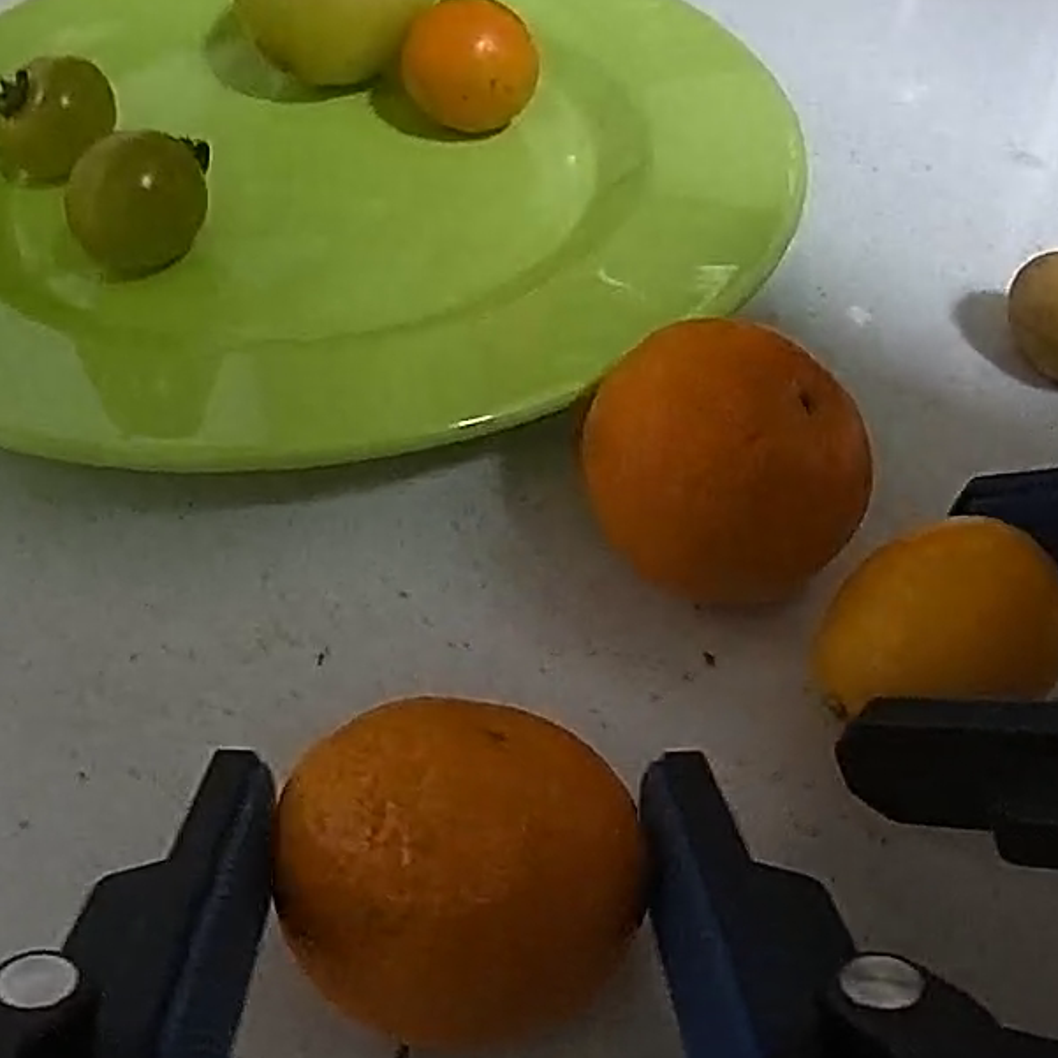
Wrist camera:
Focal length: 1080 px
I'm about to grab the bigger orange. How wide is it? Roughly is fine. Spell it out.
Four centimetres
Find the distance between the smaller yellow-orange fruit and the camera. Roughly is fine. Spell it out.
Thirteen centimetres
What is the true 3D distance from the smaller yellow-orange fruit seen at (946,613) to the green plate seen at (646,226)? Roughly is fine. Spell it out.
Eleven centimetres
